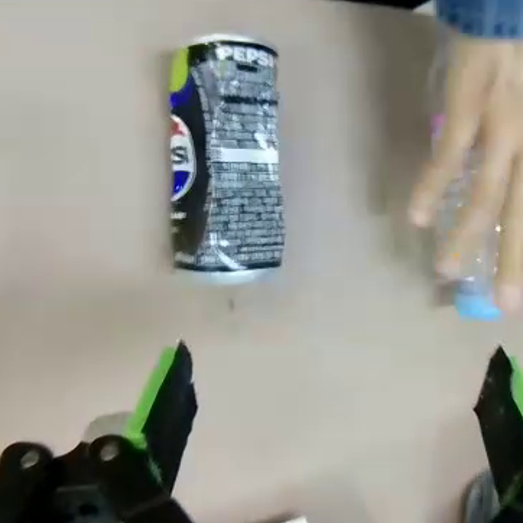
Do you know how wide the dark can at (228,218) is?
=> 0.054 meters
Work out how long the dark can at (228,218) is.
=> 0.111 meters
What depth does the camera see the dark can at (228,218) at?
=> 0.234 meters
